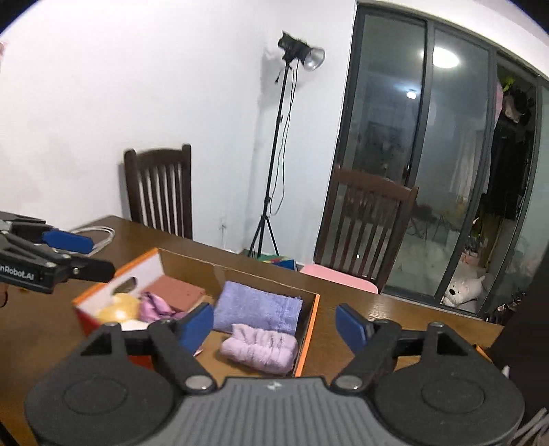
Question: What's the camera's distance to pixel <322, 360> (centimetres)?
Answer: 36

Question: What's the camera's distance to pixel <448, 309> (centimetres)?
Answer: 178

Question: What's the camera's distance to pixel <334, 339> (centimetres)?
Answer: 41

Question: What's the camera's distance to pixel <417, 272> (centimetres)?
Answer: 191

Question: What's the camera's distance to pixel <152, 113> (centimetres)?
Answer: 81

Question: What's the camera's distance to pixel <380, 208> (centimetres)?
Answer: 112

